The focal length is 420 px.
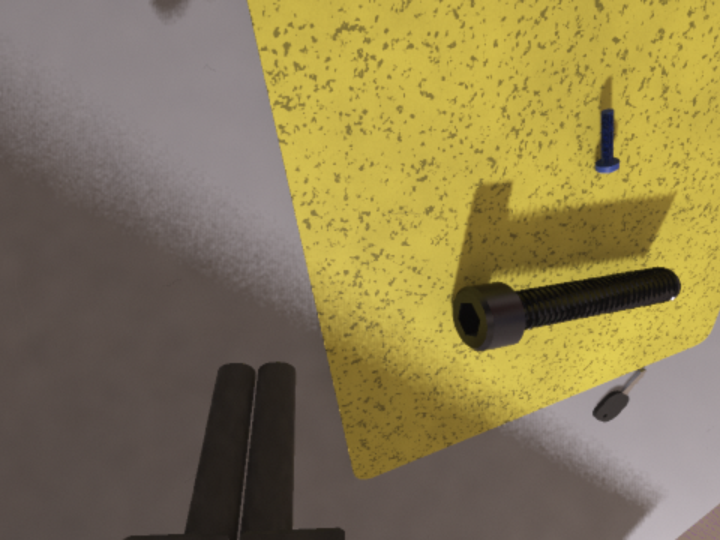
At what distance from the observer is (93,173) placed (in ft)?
0.426

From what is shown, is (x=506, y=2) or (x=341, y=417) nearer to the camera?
(x=506, y=2)

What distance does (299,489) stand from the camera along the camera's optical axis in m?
0.241

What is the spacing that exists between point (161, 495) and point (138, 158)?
0.171 m

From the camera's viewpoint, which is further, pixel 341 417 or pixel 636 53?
pixel 341 417

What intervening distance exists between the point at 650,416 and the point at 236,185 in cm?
37.3

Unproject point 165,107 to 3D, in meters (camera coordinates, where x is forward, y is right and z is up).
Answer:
(0.129, -0.063, 0.052)

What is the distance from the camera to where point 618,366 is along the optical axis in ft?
0.980

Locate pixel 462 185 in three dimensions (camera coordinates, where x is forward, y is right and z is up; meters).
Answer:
(0.184, 0.043, 0.036)

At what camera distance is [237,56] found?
131 mm

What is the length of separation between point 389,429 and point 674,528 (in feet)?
1.569

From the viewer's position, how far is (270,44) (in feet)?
0.432

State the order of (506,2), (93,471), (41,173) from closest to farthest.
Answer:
(41,173), (506,2), (93,471)

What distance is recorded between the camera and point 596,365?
11.34 inches

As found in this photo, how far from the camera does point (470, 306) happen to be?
0.685 feet

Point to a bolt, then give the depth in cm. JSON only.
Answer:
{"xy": [606, 144], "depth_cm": 19.5}

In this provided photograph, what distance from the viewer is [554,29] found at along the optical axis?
0.547ft

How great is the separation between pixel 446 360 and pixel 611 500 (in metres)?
0.302

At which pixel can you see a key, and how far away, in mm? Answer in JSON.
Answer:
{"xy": [615, 401], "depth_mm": 316}
